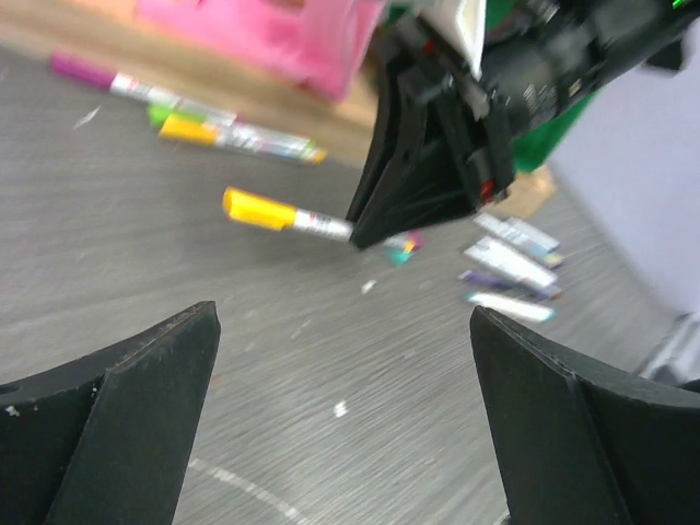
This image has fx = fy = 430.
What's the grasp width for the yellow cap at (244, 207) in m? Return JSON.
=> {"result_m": 0.016}
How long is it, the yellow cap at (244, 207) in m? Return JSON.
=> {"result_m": 0.041}
